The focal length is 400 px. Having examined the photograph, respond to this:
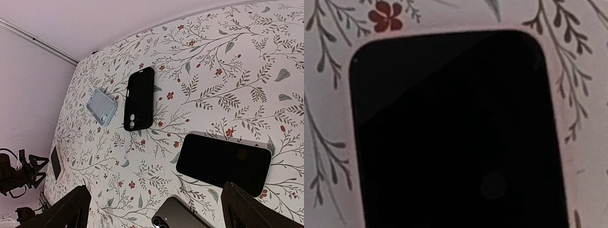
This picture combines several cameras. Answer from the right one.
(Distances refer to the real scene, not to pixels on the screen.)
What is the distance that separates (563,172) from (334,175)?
8.2cm

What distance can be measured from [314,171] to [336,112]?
0.023 meters

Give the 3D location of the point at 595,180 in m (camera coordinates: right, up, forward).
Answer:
(0.056, -0.026, 0.150)

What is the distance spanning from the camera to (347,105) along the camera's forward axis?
134 mm

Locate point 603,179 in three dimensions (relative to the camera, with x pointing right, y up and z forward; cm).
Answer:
(5.9, -2.6, 15.0)

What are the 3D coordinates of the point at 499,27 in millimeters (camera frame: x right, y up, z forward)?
(17, 34, 154)

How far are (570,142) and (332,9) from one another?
0.106m

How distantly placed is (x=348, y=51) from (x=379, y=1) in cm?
2.3

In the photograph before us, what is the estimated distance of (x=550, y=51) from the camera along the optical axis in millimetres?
156

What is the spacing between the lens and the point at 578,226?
146 millimetres

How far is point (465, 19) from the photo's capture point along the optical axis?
0.501 feet

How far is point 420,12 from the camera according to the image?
0.495 ft

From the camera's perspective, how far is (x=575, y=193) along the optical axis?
0.486ft

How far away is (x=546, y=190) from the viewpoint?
0.134m

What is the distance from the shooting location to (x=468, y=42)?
0.456 feet

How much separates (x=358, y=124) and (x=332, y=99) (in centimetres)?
2.1

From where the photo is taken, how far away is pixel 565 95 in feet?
0.504
